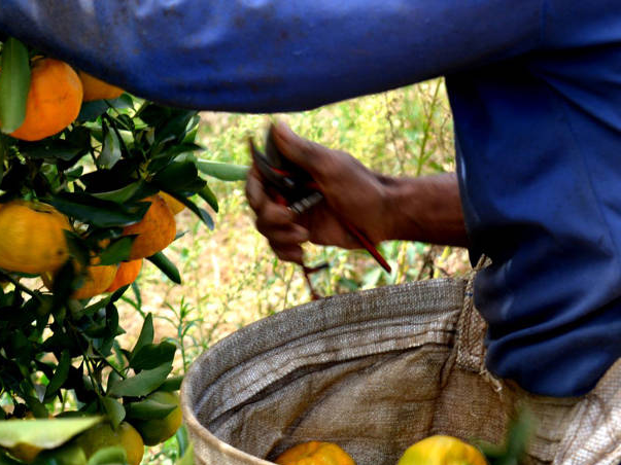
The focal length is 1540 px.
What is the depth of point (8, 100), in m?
1.09
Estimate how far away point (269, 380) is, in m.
1.37
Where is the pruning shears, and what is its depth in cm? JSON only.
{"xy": [298, 193], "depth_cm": 130.5}
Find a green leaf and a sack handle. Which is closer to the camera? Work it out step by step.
Green leaf: at (38, 431), depth ≈ 94.5 cm
Sack handle: at (471, 335), depth ≈ 141.4 cm
Compare the depths: 94.5 < 141.4
Closer to the camera: green leaf
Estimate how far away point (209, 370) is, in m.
1.30
